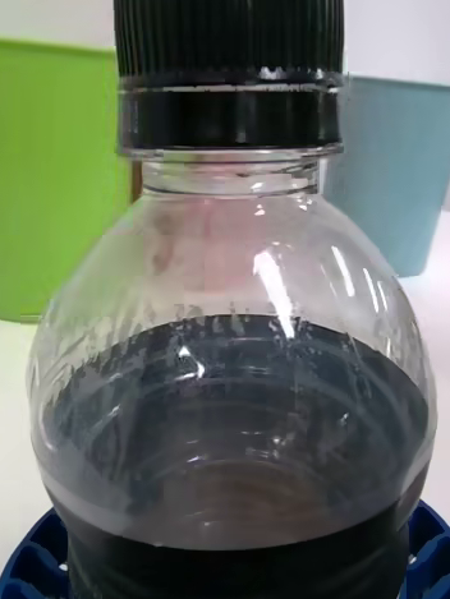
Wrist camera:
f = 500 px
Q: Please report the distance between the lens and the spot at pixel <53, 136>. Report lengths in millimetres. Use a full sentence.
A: The camera is separated from the spot at pixel <53, 136> by 386 mm.
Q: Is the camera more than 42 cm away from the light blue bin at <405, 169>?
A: yes
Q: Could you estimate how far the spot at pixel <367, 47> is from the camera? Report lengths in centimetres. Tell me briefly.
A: The depth of the spot at pixel <367, 47> is 75.5 cm.
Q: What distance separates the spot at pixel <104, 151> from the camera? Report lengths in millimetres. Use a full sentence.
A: The distance from the camera to the spot at pixel <104, 151> is 417 mm.
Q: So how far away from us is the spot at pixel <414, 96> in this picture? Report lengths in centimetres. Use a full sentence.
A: The distance between the lens and the spot at pixel <414, 96> is 53.2 cm.
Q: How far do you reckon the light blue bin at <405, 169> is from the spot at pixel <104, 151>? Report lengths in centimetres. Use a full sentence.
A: The segment joining the light blue bin at <405, 169> and the spot at pixel <104, 151> has a length of 33.7 cm.
